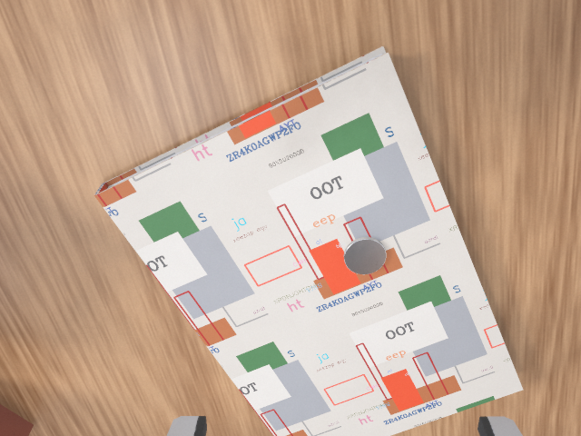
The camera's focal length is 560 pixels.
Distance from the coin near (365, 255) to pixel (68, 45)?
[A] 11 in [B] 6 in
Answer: [B] 6 in
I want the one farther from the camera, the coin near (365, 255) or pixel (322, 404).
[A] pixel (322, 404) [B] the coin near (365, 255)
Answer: [A] pixel (322, 404)
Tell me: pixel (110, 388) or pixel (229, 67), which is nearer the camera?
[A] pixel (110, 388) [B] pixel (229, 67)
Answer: [B] pixel (229, 67)
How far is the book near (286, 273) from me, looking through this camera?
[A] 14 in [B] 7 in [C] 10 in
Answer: [C] 10 in
